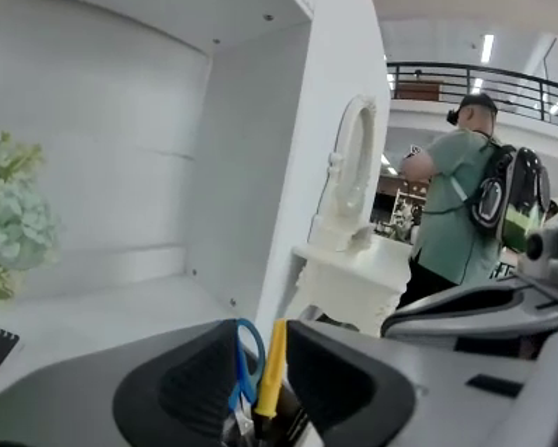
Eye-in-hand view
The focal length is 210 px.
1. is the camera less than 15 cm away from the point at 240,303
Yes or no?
no
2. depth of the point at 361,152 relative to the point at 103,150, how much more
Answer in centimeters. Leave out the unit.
105.5
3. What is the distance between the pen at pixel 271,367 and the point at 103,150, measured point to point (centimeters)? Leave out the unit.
40.2
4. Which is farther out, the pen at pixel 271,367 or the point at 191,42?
point at 191,42
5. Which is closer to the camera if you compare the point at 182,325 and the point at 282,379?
point at 282,379
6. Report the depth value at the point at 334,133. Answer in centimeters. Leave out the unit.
96.0
